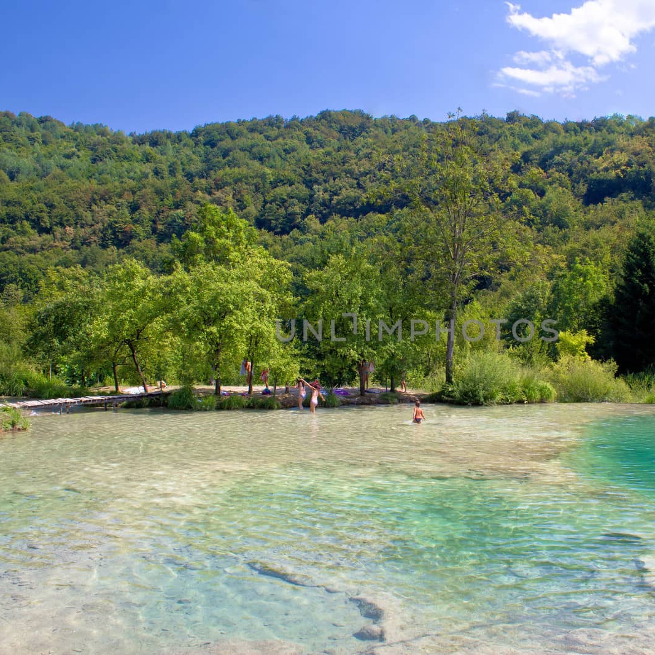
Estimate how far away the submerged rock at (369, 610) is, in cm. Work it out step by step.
Edges: (349, 599), (383, 617)
True size ≈ 34.5 cm
Apparent size = √((383 − 349)² + (617 − 599)²) = 38 px
Focal length ≈ 620 px
Distance = focal length × true size / apparent size = 620 × 34.5 / 38 = 562.9 cm
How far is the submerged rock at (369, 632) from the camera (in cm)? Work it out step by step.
Edges: (353, 635), (384, 637)
True size ≈ 26.1 cm
Apparent size = √((384 − 353)² + (637 − 635)²) = 31 px
Distance = focal length × true size / apparent size = 620 × 26.1 / 31 = 522.0 cm
